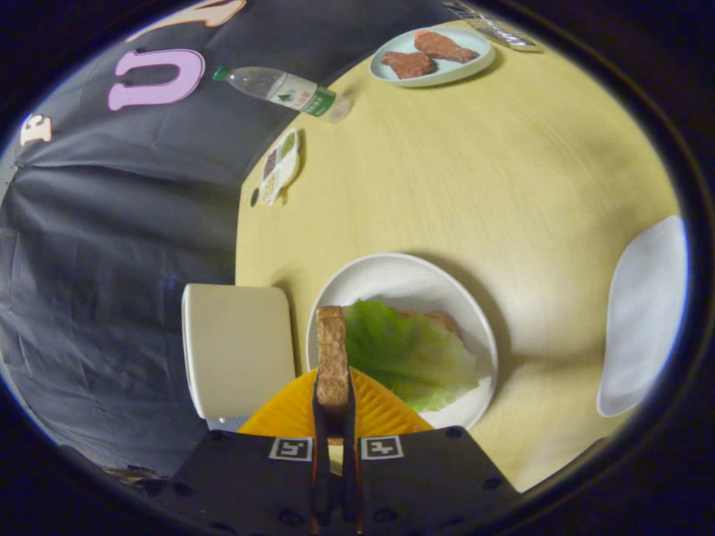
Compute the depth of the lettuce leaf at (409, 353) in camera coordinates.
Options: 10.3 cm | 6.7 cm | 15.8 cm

15.8 cm

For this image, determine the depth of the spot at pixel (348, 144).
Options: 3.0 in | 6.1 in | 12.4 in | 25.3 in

12.4 in

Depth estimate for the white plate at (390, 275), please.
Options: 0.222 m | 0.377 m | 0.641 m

0.222 m

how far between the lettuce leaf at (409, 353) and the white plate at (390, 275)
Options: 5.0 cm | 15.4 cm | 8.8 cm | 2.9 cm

8.8 cm

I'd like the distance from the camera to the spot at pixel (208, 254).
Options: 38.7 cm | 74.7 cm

74.7 cm

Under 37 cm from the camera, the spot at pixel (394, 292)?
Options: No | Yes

Yes

